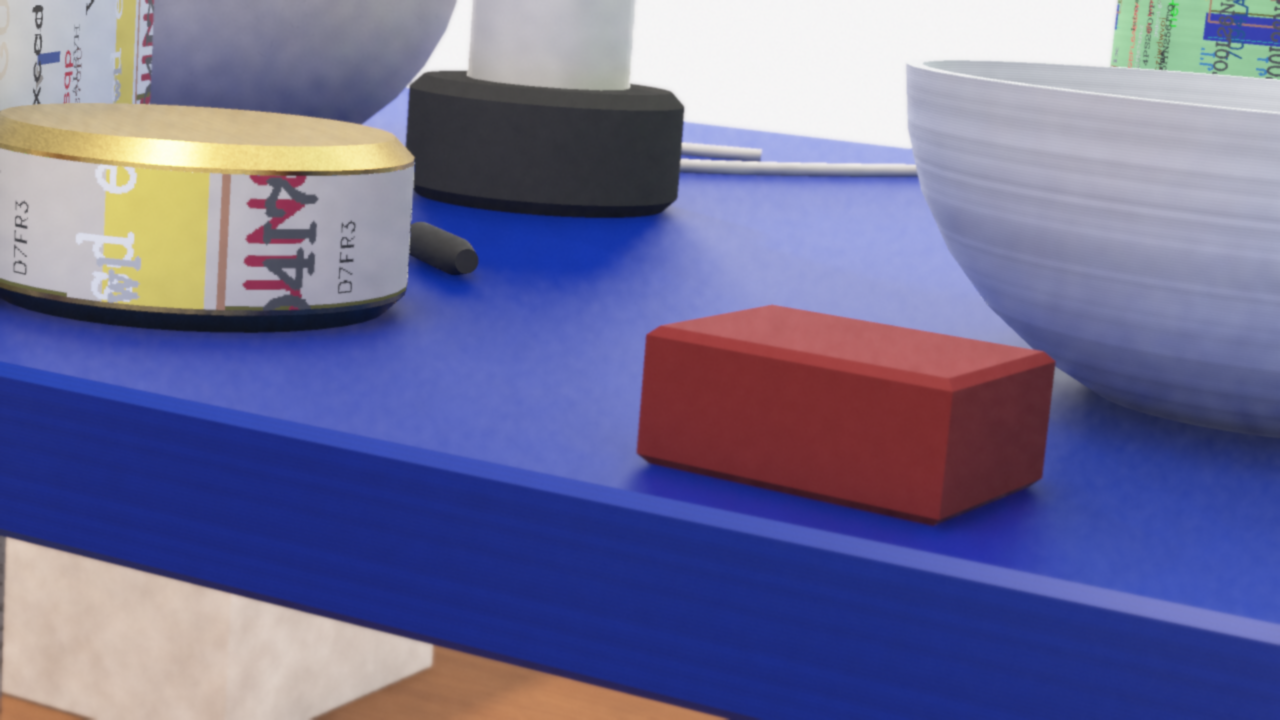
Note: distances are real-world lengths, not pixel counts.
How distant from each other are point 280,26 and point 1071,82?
0.309 metres

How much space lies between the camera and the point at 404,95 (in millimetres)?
1038

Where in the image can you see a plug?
[442, 249]

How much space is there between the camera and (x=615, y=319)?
46.9 centimetres

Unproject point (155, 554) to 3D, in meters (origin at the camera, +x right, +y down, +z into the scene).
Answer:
(-0.078, 0.031, 0.364)

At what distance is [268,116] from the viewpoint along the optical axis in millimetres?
476

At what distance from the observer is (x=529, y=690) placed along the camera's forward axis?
7.887 feet

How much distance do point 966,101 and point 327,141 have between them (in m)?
0.124

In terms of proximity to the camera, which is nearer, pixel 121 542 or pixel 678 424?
pixel 678 424

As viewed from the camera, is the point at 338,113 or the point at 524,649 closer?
the point at 524,649

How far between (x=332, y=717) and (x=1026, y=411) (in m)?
2.004

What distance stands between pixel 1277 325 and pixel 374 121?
56.9 cm

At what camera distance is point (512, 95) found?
2.056ft

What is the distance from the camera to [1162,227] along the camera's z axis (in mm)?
366

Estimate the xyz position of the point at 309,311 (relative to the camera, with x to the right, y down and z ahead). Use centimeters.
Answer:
(-6.2, -0.9, 42.3)

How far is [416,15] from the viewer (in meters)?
0.743

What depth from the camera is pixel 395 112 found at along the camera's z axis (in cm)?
94.1

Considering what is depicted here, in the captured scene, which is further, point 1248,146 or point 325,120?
point 325,120
